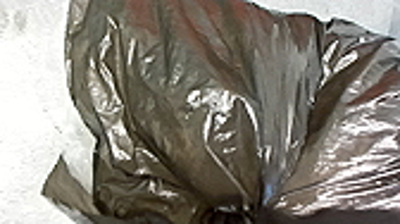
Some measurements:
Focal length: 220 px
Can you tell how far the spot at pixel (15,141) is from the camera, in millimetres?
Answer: About 592 millimetres
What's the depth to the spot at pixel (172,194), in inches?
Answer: About 5.7 inches
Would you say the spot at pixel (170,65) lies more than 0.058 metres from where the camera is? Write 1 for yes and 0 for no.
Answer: 1
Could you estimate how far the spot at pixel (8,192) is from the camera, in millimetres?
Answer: About 612 millimetres
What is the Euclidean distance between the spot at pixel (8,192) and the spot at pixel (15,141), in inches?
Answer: About 5.9 inches
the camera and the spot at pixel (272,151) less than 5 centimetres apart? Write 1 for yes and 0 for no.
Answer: 0
